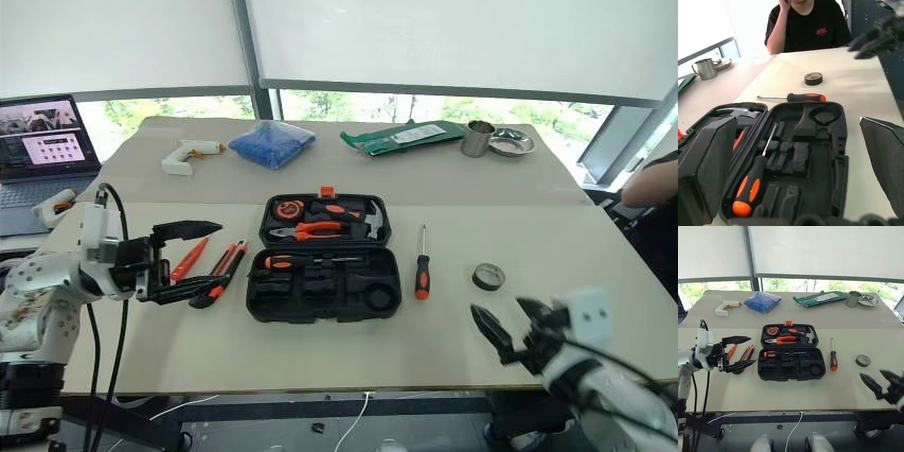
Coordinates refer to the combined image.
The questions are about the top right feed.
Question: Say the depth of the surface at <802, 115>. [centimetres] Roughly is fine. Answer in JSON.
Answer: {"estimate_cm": 33}

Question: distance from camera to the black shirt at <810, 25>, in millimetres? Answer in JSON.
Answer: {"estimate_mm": 906}

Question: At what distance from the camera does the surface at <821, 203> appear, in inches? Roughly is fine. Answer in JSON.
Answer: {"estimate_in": 8}

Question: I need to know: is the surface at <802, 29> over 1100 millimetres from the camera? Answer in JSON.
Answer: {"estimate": false}

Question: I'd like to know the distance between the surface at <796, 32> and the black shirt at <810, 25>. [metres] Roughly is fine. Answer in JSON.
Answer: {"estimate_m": 0.07}

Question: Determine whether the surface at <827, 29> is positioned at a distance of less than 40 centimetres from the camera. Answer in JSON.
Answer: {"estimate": false}

